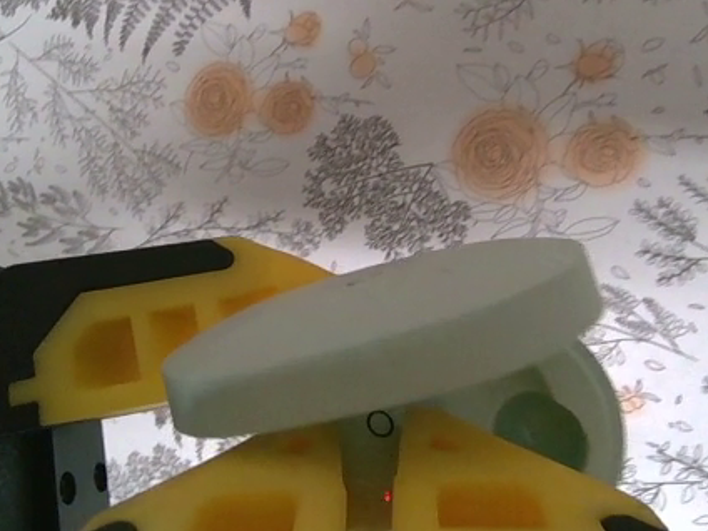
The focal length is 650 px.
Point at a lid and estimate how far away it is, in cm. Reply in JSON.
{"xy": [414, 329], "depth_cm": 7.2}
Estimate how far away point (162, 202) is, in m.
0.341
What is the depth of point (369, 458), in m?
0.086
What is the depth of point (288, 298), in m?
0.104
